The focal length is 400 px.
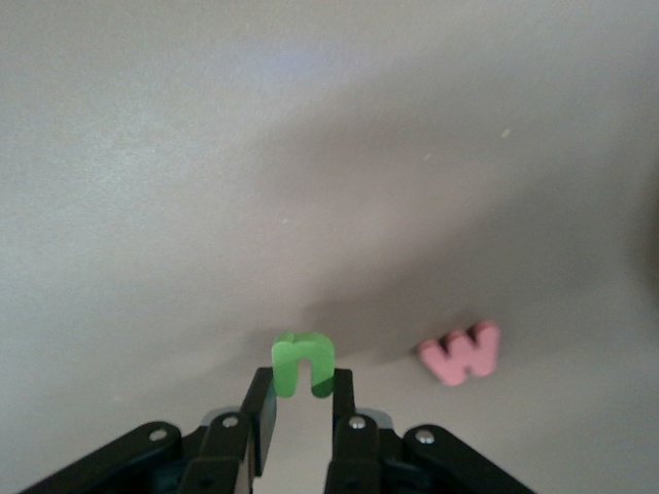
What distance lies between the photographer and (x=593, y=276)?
0.183m

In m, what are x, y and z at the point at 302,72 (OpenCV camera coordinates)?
(-0.012, -0.071, 0.160)

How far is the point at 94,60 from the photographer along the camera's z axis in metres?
0.159

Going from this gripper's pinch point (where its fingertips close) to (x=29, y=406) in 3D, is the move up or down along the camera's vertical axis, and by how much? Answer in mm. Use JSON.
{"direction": "down", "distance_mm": 21}

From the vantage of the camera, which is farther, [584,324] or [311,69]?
[584,324]

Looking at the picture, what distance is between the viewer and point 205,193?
0.568ft

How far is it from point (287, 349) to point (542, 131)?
137 mm

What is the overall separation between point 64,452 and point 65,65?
0.193 meters

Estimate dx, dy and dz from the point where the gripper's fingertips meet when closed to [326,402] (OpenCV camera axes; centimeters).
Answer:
(0.8, 1.8, 3.8)

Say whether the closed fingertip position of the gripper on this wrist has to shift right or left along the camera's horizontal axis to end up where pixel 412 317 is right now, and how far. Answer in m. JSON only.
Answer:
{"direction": "right", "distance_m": 0.049}

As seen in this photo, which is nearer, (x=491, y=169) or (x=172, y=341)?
(x=491, y=169)

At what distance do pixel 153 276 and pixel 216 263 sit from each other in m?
0.030

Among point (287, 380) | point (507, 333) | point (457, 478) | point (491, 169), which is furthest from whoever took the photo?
point (507, 333)

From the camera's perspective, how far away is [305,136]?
0.167 metres

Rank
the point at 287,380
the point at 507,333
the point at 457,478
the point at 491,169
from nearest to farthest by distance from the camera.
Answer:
the point at 457,478, the point at 287,380, the point at 491,169, the point at 507,333

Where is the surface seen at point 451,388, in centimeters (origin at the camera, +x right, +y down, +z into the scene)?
(6.0, 7.0, 19.9)

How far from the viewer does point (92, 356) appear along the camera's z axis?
19.5cm

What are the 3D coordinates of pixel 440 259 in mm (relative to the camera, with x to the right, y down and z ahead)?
(49, 5, 181)

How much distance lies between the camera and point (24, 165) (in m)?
0.170

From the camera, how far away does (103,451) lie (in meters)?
0.104

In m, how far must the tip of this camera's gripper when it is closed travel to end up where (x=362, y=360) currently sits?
0.041

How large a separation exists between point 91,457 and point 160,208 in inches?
4.07

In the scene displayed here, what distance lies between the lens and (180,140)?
16.7 centimetres

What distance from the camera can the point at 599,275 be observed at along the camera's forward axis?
0.183 metres

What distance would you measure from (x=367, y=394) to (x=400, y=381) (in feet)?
0.059

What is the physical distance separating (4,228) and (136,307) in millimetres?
67

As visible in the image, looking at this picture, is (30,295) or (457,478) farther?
(30,295)
